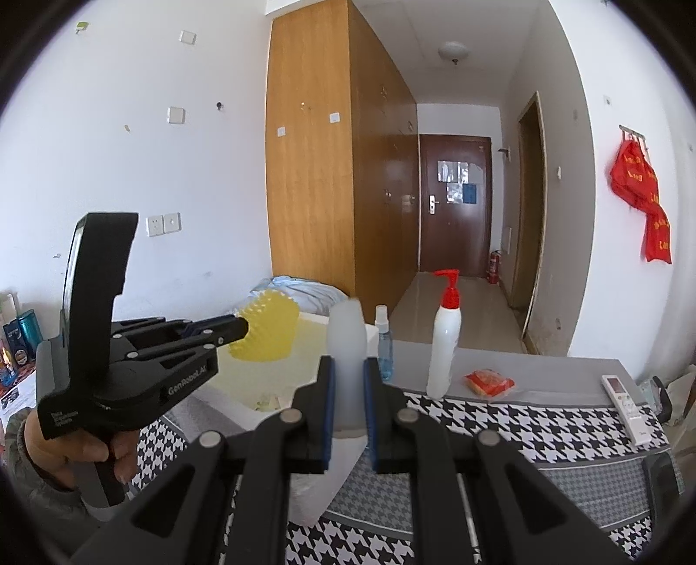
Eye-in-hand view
What depth would a depth sensor at the camera report for the spot at (242, 200) (metres)? Reply in plain English. Close to 1.38 m.
From this vantage point, how far off is the frosted translucent plastic bottle at pixel (345, 347) (metres)? Reply in plain English. 0.13 m from the camera.
how far away is the spot at (549, 414) from the camera in this shot
I need it in metres. Reply in plain English. About 0.30 m.
When you look at this picture and think about how far things are from the camera, which would you say is nearer, the spot at (243, 99) or the spot at (540, 185)? Reply in plain English. The nearer one is the spot at (243, 99).
The spot at (229, 295) — depth (metres)? Reply in plain English. I'd say 1.39 m.
